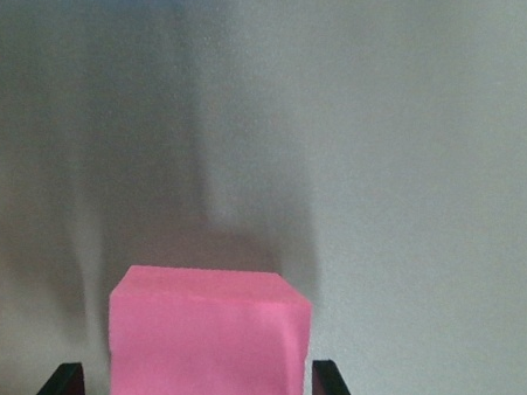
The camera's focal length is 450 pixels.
**Question:** Please report the left/right offset of the red block near 206,375 from the gripper. (Unit: mm) Roughly is fine. Answer in JSON. Positive means right.
**Answer:** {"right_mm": 4}

